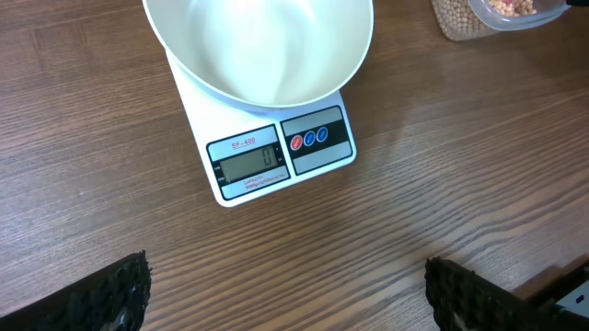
Prompt: How big is the gap between the gripper tips and the white scale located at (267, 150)?
Response: 199 mm

Prompt: am I lined up on the display to within 30 mm
(Y/N)
Response: N

